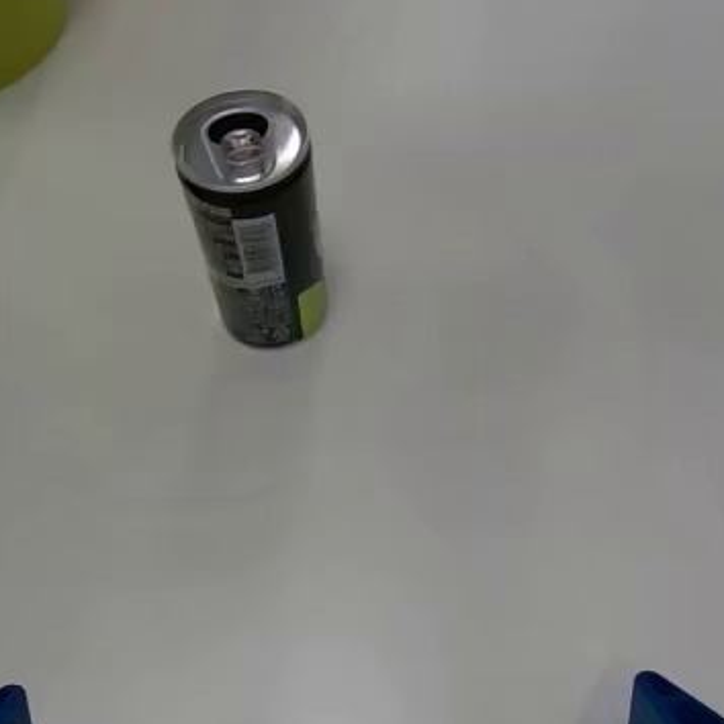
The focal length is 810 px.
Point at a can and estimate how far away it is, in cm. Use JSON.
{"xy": [248, 178], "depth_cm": 29.3}
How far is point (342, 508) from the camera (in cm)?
34.6
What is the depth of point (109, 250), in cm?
41.4
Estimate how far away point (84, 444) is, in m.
0.366
